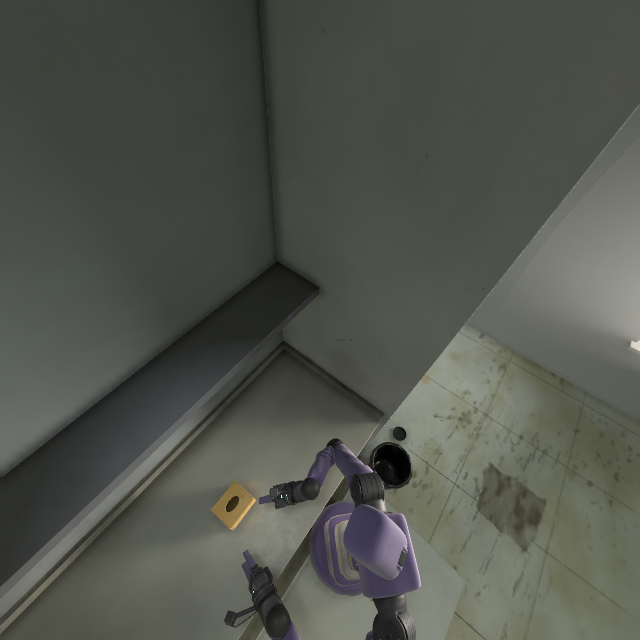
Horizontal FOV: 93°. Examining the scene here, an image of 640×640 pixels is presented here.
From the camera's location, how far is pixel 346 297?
39.75 inches

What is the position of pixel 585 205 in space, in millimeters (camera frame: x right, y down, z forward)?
(1524, -657, 1749)

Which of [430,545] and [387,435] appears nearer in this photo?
[430,545]

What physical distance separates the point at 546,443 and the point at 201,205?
2.742 m

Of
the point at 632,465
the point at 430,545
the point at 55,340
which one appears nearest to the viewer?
the point at 55,340

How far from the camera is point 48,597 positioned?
39.99 inches

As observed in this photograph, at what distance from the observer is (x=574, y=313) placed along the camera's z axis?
2171 mm

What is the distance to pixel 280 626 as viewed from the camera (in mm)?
792

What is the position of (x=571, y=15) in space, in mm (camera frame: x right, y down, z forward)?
(303, -367, 367)

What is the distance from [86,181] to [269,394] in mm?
1133

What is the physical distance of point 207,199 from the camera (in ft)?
2.393

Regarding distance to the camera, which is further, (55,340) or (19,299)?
(55,340)

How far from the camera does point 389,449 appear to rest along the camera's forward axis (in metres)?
1.955

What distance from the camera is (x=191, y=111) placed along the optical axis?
58.9 cm

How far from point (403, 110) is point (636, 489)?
2.990 metres

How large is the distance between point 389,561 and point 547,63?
0.935 m

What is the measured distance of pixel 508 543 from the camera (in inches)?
73.91

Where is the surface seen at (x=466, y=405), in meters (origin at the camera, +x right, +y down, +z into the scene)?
(1.143, 0.667, 2.378)

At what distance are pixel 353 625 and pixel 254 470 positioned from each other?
3.772 ft

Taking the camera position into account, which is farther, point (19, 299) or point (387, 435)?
point (387, 435)

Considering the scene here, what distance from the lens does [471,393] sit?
2.439m

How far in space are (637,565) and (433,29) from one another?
296.2 cm

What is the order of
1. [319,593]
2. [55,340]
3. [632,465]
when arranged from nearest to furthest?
[55,340] → [319,593] → [632,465]
